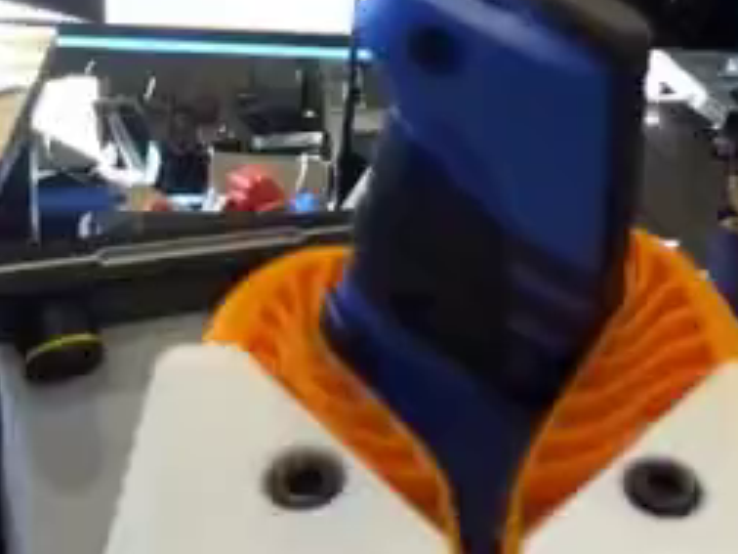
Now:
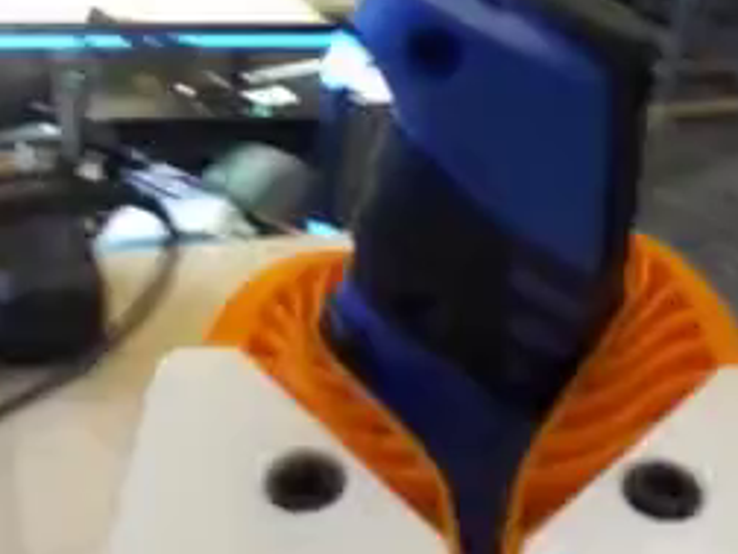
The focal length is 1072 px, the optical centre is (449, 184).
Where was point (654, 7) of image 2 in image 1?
out of view
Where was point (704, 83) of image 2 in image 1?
out of view
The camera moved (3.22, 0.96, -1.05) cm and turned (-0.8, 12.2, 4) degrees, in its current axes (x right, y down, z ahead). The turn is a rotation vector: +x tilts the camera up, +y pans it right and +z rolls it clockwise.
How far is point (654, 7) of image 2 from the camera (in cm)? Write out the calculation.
Same point in image 1: out of view, so can't triangulate
Depth ≈ 474.1 cm
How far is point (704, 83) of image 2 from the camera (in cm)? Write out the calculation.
Same point in image 1: out of view, so can't triangulate
Depth ≈ 484.4 cm
